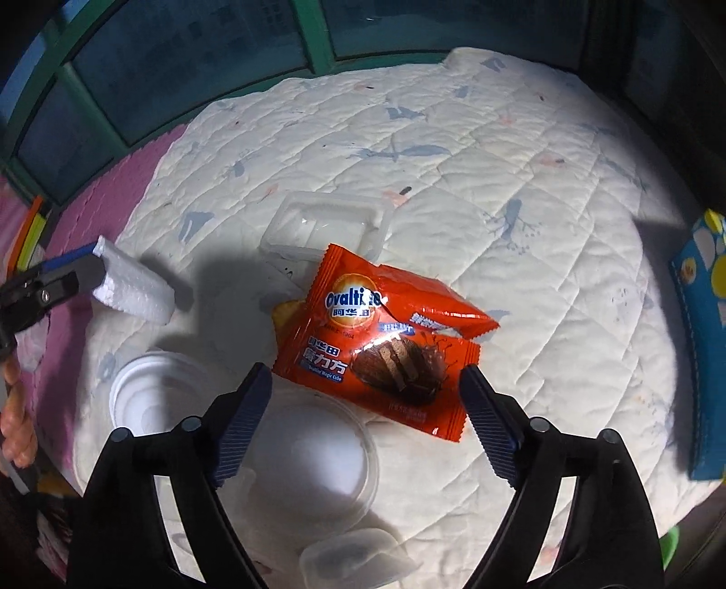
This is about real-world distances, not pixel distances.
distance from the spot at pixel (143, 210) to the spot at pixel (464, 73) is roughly 544 millimetres
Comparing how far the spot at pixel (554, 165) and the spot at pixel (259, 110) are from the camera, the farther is the spot at pixel (259, 110).
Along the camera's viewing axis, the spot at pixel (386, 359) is 147 millimetres out.
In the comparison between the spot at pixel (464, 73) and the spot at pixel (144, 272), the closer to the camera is the spot at pixel (144, 272).
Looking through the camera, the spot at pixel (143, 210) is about 295 millimetres away.
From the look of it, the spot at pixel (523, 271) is 179 millimetres from the camera.
